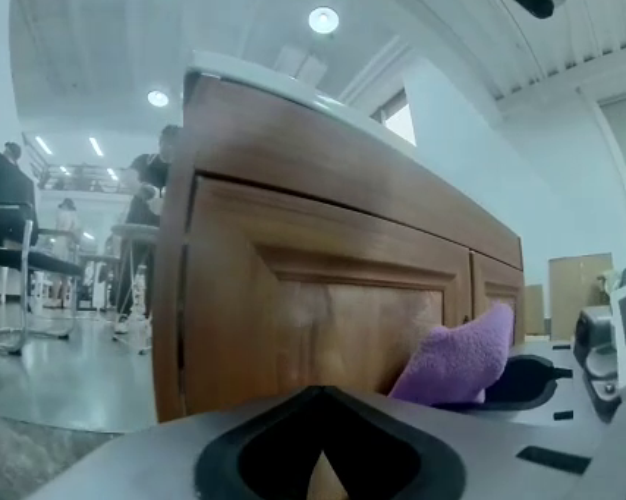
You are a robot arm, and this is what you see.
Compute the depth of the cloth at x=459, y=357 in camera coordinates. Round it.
approximately 11 cm
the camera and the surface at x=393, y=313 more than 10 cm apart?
yes
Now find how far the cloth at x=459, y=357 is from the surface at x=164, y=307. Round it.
approximately 16 cm
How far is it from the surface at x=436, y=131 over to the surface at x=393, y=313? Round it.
approximately 352 cm
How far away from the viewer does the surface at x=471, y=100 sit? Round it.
approximately 185 cm
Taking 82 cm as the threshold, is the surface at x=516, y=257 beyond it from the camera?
no
